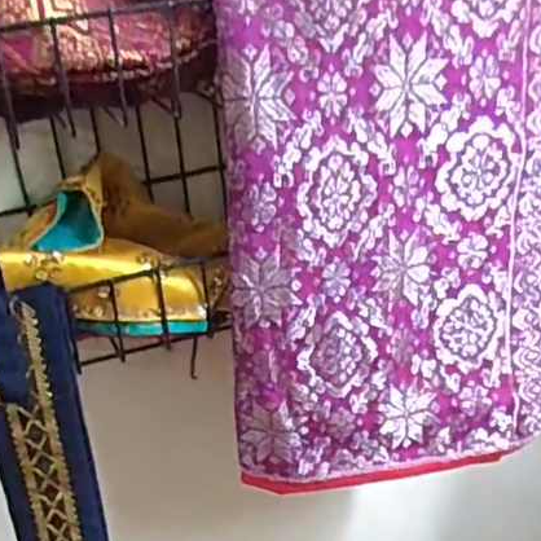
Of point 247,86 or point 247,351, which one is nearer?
point 247,86

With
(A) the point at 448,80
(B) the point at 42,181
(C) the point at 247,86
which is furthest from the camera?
(B) the point at 42,181

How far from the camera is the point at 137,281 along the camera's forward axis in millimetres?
387

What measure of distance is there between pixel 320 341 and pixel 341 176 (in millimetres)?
92

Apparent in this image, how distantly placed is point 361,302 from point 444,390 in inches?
3.49

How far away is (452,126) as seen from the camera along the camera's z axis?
41.5 centimetres

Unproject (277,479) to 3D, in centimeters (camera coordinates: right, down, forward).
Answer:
(0.5, 13.3, 45.8)

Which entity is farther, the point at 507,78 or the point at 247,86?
the point at 507,78

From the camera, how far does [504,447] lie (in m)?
0.472

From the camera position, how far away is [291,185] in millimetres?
387

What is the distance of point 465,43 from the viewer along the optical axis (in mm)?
404

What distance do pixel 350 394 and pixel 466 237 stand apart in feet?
0.370

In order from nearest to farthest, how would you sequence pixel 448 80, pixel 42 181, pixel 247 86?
pixel 247 86 < pixel 448 80 < pixel 42 181

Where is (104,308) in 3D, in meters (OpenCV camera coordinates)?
(-0.090, 0.021, 0.389)

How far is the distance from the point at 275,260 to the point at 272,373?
69 millimetres

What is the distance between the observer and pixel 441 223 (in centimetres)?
43.4

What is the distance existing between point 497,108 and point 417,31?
0.066m

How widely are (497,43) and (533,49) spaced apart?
22 millimetres

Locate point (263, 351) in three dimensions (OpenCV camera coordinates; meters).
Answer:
(-0.004, 0.046, 0.413)

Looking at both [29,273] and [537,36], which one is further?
[537,36]

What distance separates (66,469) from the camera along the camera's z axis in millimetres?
378

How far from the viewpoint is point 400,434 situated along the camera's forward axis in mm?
460

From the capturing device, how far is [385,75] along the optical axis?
39.3 cm
